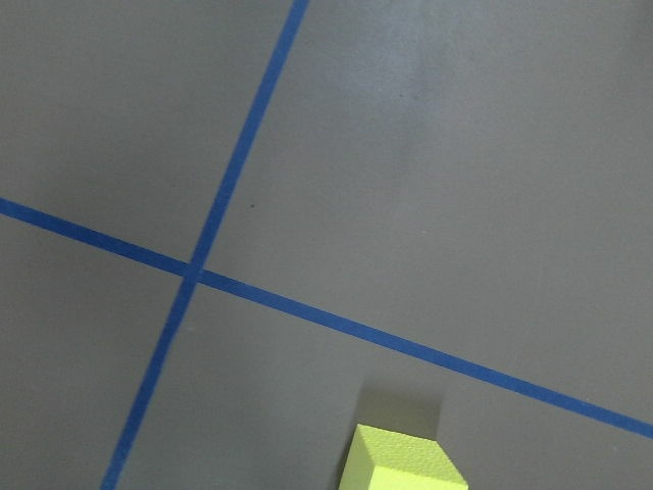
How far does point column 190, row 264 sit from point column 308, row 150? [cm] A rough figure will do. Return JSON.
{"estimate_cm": 11}
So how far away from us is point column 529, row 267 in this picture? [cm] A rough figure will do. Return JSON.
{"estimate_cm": 35}
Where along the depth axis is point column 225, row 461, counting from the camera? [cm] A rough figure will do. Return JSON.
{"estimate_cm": 33}
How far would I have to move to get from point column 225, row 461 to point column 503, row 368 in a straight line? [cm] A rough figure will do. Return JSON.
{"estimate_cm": 21}
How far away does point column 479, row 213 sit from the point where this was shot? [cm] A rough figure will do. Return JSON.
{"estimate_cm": 34}
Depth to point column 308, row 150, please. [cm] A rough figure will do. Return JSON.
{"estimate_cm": 33}
